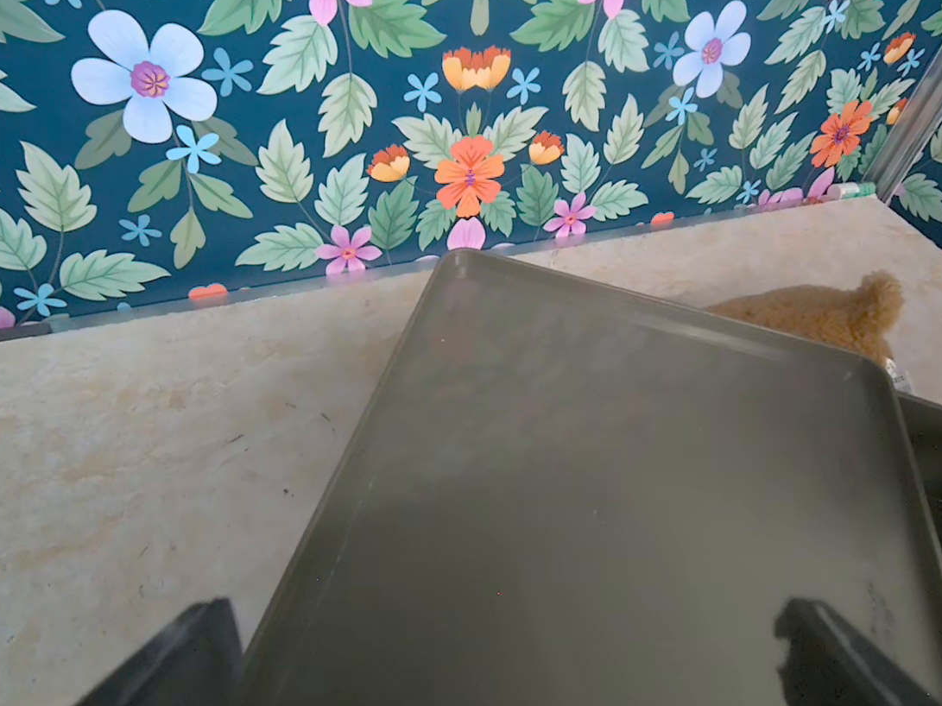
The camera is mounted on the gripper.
side-to-side offset of the brown plush toy from fingertips
I need it in inches. No need to be exact.
9 inches right

How far forward until the jaws are level with the brown plush toy? I need it in inches. No need to be exact.
11 inches

